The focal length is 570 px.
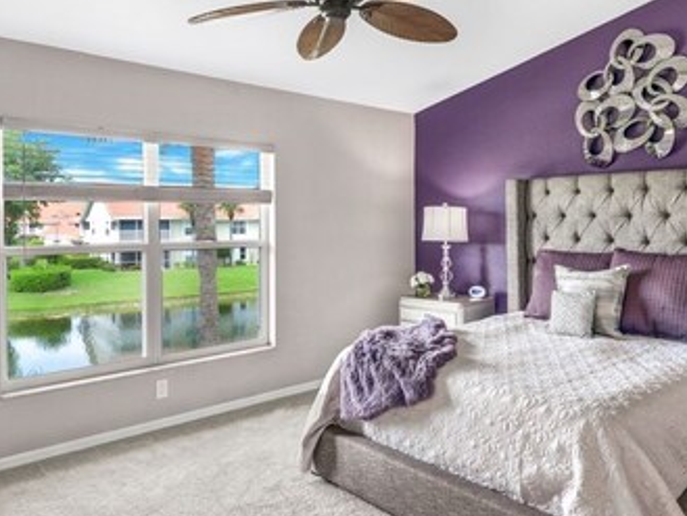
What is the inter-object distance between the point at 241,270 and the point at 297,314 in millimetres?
545

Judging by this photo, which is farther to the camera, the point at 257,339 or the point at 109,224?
the point at 257,339

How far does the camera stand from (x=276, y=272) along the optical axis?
13.8 ft

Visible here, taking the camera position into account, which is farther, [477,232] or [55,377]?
[477,232]

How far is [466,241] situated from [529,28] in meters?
1.67

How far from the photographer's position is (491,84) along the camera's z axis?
4.43m

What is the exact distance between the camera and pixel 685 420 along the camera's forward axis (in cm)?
215

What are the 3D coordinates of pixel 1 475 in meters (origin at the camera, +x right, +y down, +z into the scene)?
(-1.79, 1.13, 3.04)

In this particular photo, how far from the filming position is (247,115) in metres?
4.00

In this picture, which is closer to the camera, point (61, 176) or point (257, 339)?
point (61, 176)

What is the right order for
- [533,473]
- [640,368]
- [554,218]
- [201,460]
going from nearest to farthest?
[533,473] < [640,368] < [201,460] < [554,218]

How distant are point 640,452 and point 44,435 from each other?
9.85 feet

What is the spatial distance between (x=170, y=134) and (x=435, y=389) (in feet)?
7.72

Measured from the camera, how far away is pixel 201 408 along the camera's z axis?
12.7 feet

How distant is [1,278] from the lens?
309cm

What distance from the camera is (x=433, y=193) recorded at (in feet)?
16.4

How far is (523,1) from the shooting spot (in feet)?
10.9

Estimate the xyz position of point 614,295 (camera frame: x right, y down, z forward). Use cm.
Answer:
(148, 20, 311)

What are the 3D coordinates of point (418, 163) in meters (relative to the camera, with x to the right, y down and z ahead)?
(0.68, -0.85, 5.12)

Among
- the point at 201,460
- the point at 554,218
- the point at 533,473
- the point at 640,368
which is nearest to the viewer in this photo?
the point at 533,473

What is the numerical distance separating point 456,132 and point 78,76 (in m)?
2.88

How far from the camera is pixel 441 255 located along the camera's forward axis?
4.97 meters

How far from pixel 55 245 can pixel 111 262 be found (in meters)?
0.35
